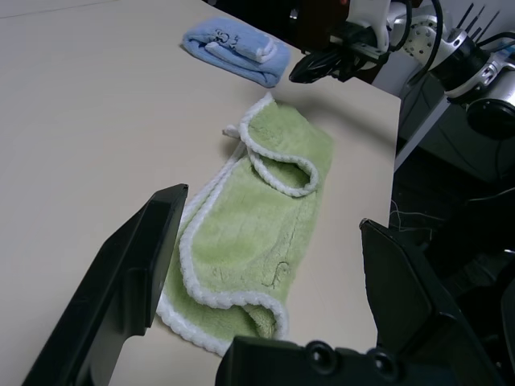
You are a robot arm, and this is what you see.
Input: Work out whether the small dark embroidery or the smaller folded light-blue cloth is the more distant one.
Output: smaller folded light-blue cloth
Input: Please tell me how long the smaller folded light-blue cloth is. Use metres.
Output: 0.163
